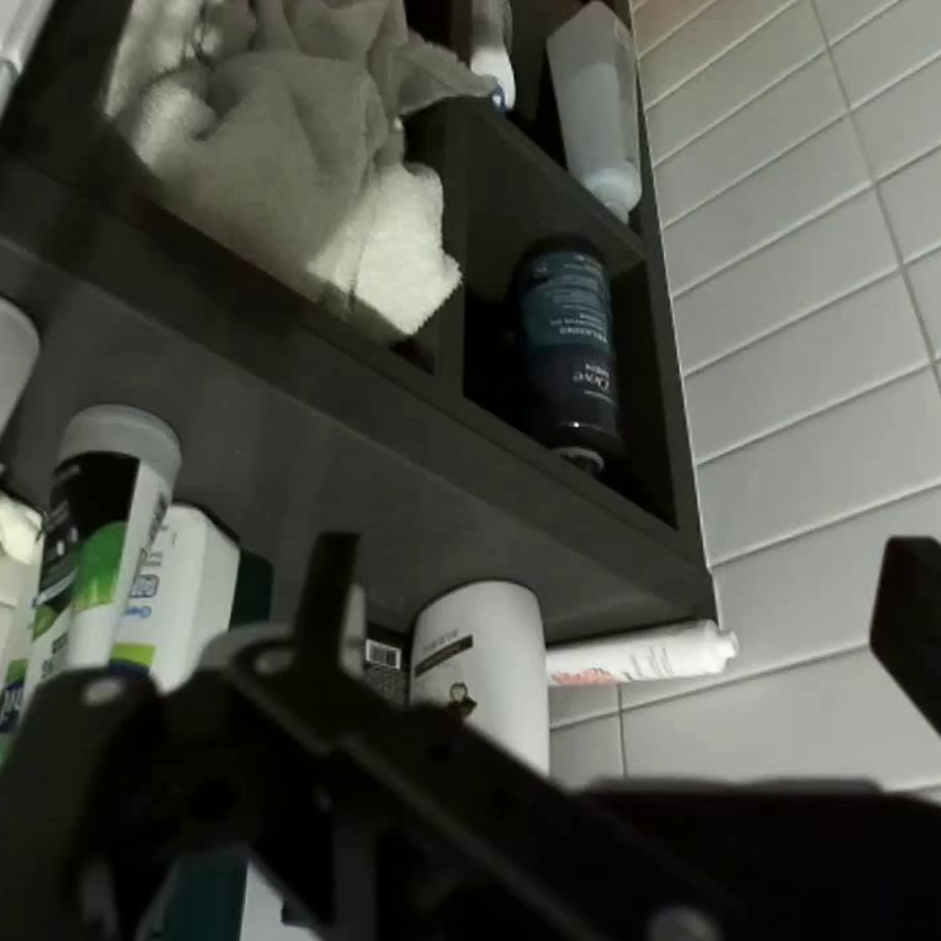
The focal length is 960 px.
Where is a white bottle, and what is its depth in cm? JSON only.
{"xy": [592, 54], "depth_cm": 81.5}
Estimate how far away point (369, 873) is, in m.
0.098
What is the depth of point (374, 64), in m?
0.540
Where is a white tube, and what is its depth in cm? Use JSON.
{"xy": [685, 648], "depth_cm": 53.3}
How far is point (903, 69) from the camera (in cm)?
65.7
